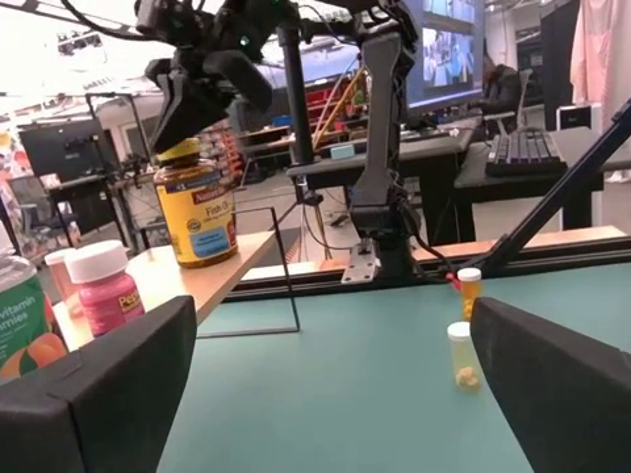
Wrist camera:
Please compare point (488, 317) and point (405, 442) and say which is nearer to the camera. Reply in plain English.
Between point (405, 442) and point (488, 317), the nearer to the camera turns out to be point (488, 317).
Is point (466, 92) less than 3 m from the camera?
yep
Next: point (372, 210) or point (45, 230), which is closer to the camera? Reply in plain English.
Checking point (372, 210) against point (45, 230), the one with less depth is point (372, 210).
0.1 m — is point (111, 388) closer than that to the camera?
yep
